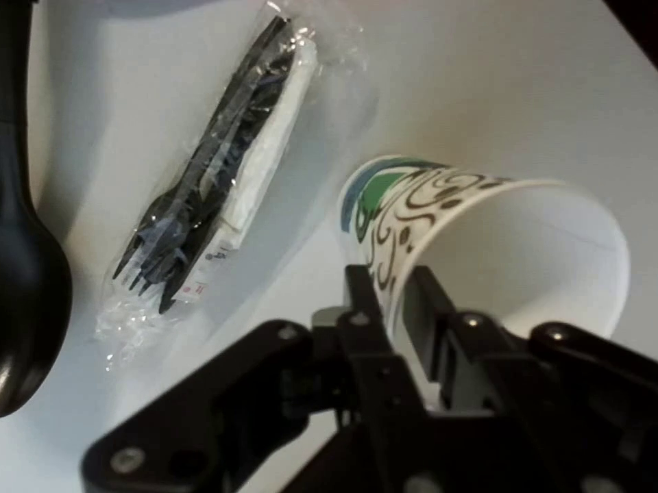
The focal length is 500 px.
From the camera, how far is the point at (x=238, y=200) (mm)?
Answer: Approx. 234mm.
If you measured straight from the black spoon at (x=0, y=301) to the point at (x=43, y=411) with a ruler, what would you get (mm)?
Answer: Approx. 87mm.
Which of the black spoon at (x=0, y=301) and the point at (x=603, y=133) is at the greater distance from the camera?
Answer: The point at (x=603, y=133).
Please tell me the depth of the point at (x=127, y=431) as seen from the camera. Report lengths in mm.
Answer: Approx. 86mm.
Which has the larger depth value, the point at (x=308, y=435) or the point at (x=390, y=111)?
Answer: The point at (x=308, y=435).
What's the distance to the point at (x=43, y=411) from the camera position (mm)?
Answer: Approx. 278mm.
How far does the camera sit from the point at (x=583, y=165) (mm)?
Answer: Approx. 283mm.
